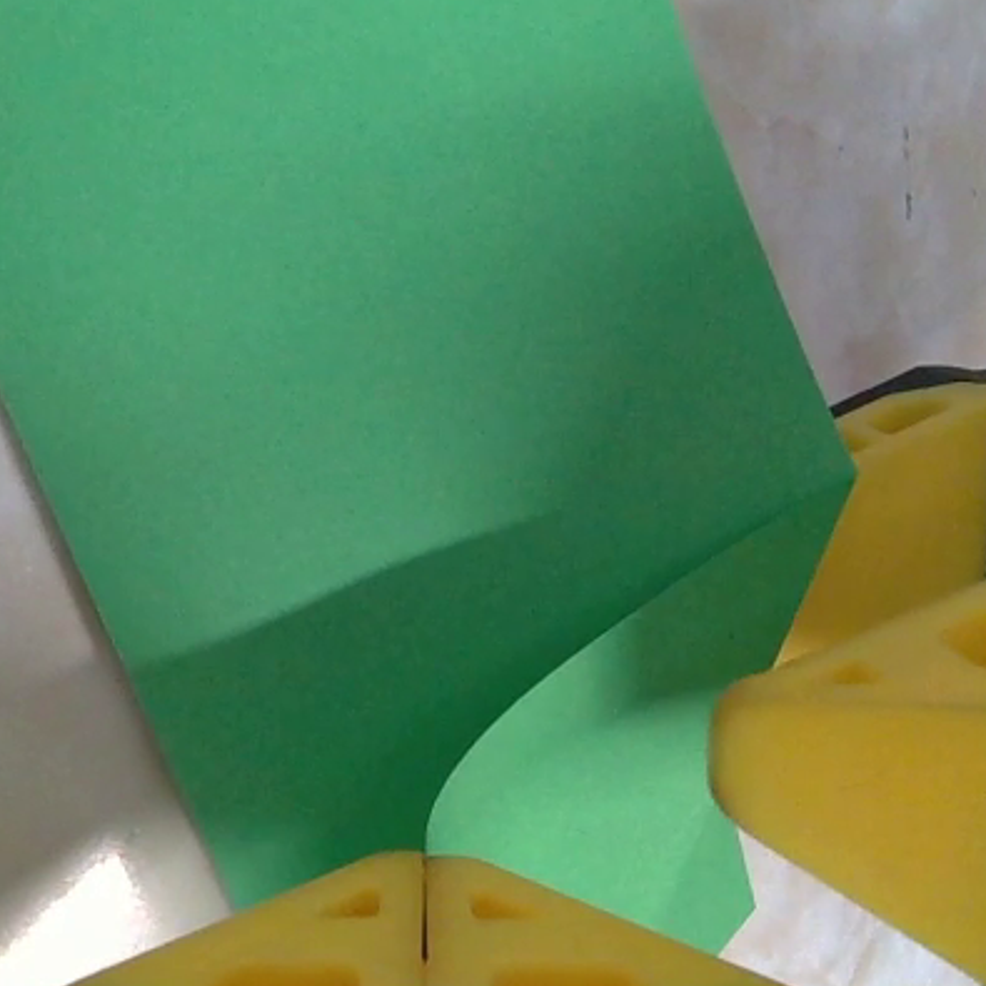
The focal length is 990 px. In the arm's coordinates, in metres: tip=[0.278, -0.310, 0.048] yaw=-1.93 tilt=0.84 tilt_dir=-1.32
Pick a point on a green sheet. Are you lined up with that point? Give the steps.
Green sheet: at (348, 250)
Where the gripper would land, going straight down: (253, 834)
Error right in the image ≈ 0.008 m
Error up in the image ≈ 0.068 m
Image right, in the arm's axes = (cos(yaw), sin(yaw)) = (cos(-1.93), sin(-1.93)) = (-0.352, -0.936)
Image up, in the arm's axes = (-sin(yaw), cos(yaw)) = (0.936, -0.352)
Move = error right × image right + error up × image up = 0.008 × (-0.352, -0.936) + 0.068 × (0.936, -0.352) = (0.061, -0.031) m
Target = tip + move = (0.278, -0.310) + (0.061, -0.031) = (0.339, -0.341) m
Length of the move = √(0.061² + (-0.031)²) = 0.068 m
Lined up (within 0.02 m)? 0.068 ≥ 0.02, so no
